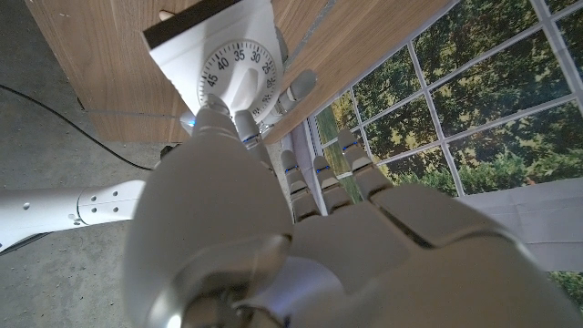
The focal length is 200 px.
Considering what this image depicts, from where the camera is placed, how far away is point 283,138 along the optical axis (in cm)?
105.5

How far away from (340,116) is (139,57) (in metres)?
0.604

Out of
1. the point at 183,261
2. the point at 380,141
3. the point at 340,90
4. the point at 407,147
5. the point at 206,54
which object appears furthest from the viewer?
the point at 340,90

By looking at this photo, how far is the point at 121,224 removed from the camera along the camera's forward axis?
72.5 cm

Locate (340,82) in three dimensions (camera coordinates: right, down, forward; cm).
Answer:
(18.0, -26.8, 68.3)

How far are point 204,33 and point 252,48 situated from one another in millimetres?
33

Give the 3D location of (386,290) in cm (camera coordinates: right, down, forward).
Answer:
(2.5, 2.8, 5.1)

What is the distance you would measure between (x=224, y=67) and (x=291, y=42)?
414 millimetres

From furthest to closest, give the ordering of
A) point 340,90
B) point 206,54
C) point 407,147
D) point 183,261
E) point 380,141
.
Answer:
1. point 340,90
2. point 380,141
3. point 407,147
4. point 206,54
5. point 183,261

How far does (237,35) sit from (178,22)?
3.4 centimetres

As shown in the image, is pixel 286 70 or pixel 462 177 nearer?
pixel 462 177

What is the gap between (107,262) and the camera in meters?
0.682

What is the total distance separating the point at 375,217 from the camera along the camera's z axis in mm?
67

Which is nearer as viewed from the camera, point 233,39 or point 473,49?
point 233,39

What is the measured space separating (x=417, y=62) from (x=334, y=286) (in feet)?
2.114

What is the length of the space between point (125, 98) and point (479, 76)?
2.857 feet

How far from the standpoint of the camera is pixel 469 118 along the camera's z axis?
0.457 metres

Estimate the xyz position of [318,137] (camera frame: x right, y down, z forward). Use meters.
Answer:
(0.132, -0.123, 0.849)

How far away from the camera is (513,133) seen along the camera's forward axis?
0.406m

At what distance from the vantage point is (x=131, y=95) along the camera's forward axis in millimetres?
551

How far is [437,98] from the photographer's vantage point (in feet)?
1.647

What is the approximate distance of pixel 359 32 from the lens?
498 millimetres

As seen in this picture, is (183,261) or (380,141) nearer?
(183,261)
